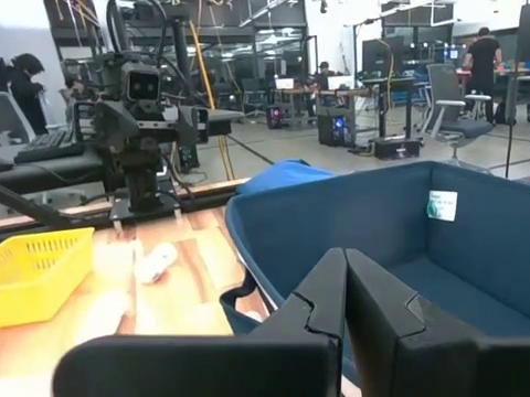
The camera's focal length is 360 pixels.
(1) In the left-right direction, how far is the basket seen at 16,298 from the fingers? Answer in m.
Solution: left by 0.330 m
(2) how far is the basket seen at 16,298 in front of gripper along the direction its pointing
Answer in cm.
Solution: 22.0 cm
